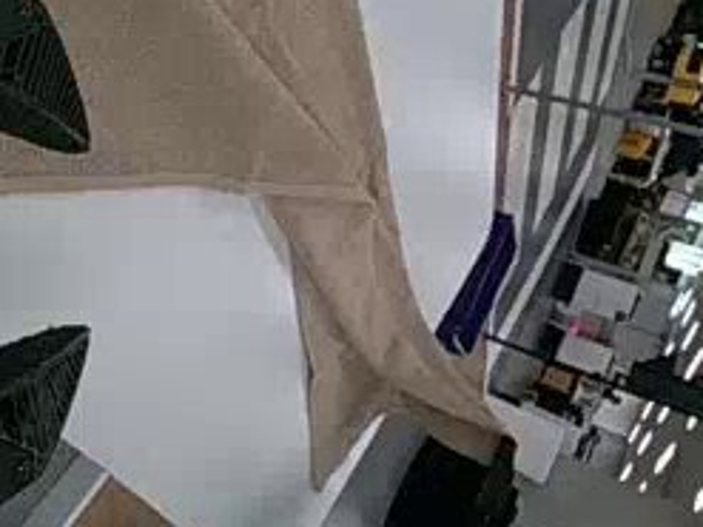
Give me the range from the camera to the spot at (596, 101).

The camera sees the spot at (596, 101) at a depth of 647.5 centimetres.

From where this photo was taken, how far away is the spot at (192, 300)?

Seen from the camera, the spot at (192, 300) lies at a depth of 38.9 centimetres.

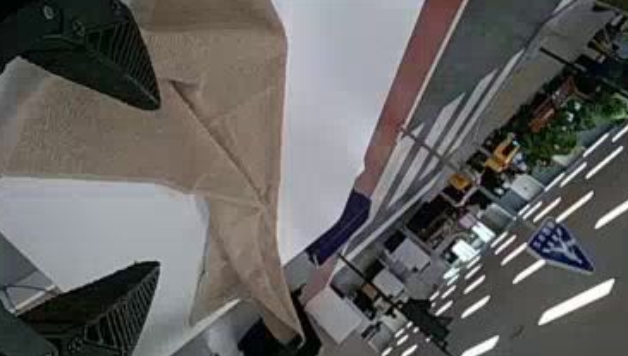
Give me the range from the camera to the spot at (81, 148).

The camera sees the spot at (81, 148) at a depth of 30.6 centimetres.

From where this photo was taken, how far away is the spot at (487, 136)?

Seen from the camera, the spot at (487, 136) lies at a depth of 946.4 centimetres.

